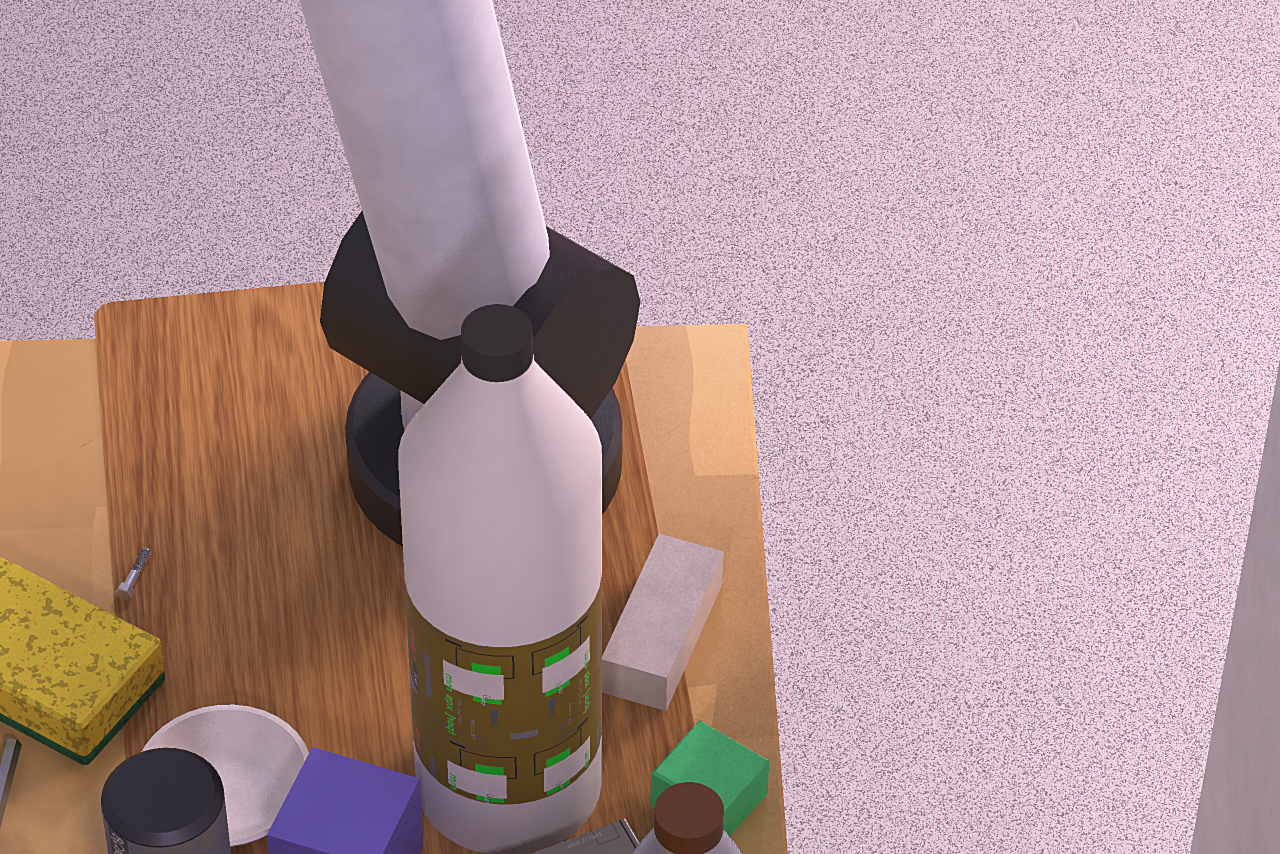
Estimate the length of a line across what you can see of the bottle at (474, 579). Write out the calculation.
Actual span: about 8.7 cm
Edge pixels: (404, 579), (601, 579)
Span in pixels = 601 - 404 = 197 px
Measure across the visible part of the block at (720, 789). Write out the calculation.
Actual span: about 4.8 cm
Edge pixels: (665, 757), (753, 808)
Span in pixels = sqrt((753 - 665)^2 + (808 - 757)^2) = 102 px
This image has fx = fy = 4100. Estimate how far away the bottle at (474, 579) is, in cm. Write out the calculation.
Depth = focal length * actual span / span in pixels = 4100 * 8.7 / 197 = 181.1 cm
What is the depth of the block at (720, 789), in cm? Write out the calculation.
Depth = focal length * actual span / span in pixels = 4100 * 4.8 / 102 = 192.9 cm
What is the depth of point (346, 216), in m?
3.196
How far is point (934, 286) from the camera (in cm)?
315.1
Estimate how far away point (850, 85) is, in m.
3.300
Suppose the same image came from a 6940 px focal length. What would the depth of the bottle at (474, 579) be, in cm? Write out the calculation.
Depth = focal length * actual span / span in pixels = 6940 * 8.7 / 197 = 306.5 cm
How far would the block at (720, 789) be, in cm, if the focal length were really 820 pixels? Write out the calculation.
Depth = focal length * actual span / span in pixels = 820 * 4.8 / 102 = 38.6 cm
